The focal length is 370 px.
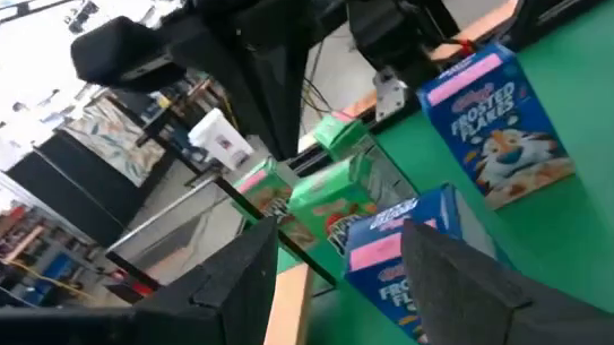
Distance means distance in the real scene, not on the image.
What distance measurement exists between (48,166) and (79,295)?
2.15 metres

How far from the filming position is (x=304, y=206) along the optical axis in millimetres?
312

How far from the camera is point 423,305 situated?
9.1 cm

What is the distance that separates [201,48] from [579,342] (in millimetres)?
186

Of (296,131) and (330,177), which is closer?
(296,131)

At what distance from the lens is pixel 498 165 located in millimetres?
298

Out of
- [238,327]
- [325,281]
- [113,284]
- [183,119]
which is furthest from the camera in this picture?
[183,119]

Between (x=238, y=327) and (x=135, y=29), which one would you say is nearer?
(x=238, y=327)

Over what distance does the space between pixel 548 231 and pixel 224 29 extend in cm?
27.1

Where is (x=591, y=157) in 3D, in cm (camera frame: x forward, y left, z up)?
(29.5, -23.2, 1.2)

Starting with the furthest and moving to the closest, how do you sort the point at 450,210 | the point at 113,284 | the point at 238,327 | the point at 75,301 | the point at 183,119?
the point at 183,119 → the point at 75,301 → the point at 113,284 → the point at 450,210 → the point at 238,327

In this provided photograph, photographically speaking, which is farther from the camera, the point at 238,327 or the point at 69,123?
the point at 69,123

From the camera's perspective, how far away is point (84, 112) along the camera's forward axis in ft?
17.33

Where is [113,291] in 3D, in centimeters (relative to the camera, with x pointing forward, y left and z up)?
(280.0, 148.5, -91.1)

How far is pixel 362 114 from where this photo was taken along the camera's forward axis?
2.092 feet

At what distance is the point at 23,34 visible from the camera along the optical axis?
14.979 ft

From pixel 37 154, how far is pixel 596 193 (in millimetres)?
5885

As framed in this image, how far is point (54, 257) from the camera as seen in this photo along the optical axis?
14.365ft

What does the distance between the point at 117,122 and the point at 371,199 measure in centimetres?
620.1

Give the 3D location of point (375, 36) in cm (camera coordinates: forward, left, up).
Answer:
(47.3, -9.0, 17.6)

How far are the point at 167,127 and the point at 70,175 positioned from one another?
1839 mm

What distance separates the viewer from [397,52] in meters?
0.49

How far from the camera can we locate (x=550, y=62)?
1.347 feet
